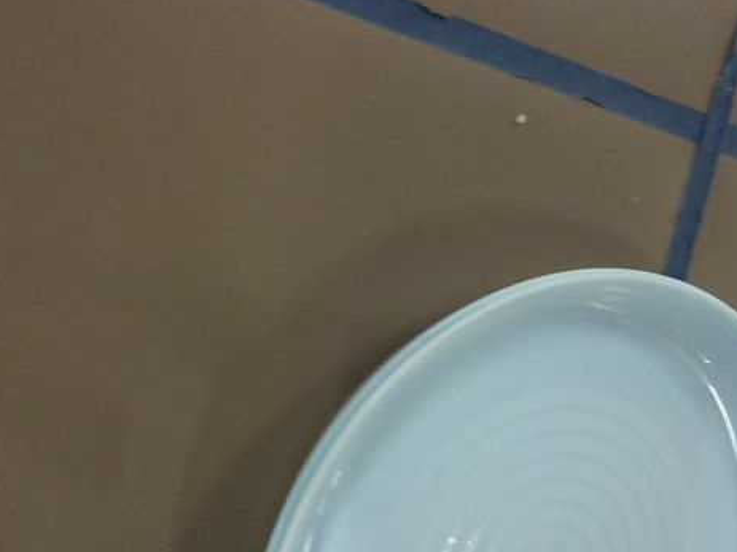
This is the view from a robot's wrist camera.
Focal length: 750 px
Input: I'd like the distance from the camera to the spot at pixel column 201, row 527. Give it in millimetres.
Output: Approximately 196 mm
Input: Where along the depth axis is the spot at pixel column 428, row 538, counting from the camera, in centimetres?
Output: Approximately 21.3 cm
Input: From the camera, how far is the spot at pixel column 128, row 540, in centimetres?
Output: Approximately 19.0 cm
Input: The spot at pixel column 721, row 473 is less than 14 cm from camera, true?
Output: No
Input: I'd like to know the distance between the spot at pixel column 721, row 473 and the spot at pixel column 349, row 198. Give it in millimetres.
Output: Approximately 157 mm
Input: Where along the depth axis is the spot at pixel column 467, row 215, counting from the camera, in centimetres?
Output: Approximately 21.7 cm
